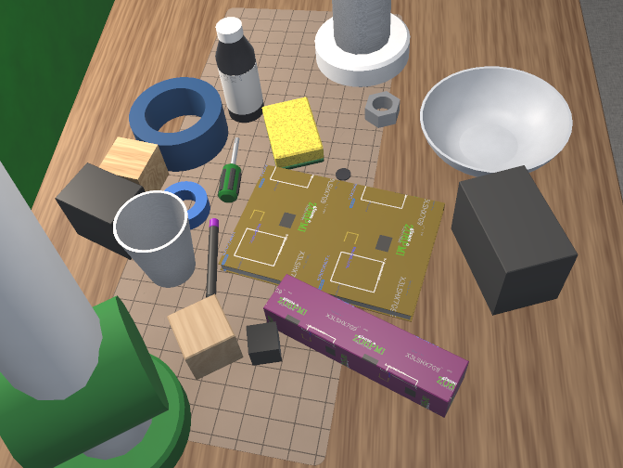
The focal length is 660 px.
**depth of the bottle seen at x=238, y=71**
approximately 77.2 cm

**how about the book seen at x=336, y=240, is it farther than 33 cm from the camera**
yep

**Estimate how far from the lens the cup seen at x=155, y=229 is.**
approximately 71.1 cm

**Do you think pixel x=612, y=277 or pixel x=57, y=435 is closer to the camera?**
pixel x=57, y=435

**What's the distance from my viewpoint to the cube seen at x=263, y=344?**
approximately 63.3 cm

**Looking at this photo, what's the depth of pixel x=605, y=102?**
approximately 163.6 cm

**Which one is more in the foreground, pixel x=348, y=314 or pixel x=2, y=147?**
pixel x=348, y=314

